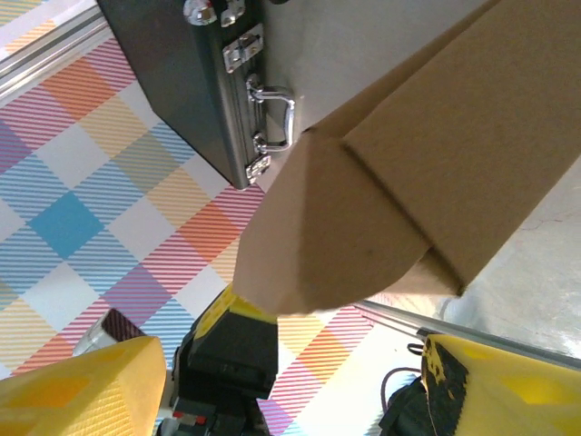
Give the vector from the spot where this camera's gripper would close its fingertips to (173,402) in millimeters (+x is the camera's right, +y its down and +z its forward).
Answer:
(-69, 76, 121)

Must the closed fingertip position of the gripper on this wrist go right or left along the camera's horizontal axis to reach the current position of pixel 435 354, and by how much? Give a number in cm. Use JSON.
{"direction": "right", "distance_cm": 3.4}

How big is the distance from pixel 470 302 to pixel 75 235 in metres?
0.618

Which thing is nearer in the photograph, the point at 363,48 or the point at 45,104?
the point at 363,48

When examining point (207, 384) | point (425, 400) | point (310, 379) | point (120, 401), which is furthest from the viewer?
point (310, 379)

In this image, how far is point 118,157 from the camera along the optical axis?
2.134ft

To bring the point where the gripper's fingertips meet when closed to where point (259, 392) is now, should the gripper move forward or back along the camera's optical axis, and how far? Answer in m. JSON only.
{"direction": "forward", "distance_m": 0.151}

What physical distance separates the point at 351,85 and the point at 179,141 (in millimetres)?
485

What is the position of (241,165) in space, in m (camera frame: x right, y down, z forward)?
(-0.056, -0.066, 0.441)

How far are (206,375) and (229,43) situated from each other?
0.793 ft

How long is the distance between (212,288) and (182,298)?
58 millimetres

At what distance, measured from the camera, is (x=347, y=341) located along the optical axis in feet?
2.496

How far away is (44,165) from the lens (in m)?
0.614

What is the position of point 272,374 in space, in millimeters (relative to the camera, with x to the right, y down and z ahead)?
(-9, 105, 241)

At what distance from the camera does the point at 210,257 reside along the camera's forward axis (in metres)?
0.686

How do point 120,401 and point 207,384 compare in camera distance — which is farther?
point 207,384

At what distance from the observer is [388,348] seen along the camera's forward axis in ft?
2.598

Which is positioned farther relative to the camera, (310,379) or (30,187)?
(310,379)

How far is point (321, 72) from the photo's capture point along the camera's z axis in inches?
11.45

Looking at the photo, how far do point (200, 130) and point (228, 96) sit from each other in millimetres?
116

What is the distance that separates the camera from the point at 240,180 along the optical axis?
0.475 m

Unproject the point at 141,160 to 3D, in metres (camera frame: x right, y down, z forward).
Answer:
(-0.270, -0.110, 0.661)

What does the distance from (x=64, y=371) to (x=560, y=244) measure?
0.910ft

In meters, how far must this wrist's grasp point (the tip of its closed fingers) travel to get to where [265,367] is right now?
0.160

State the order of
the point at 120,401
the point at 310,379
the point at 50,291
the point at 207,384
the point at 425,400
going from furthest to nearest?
1. the point at 310,379
2. the point at 50,291
3. the point at 425,400
4. the point at 207,384
5. the point at 120,401

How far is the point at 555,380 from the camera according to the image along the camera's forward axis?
0.068 meters

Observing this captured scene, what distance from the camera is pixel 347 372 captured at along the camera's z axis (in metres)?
0.756
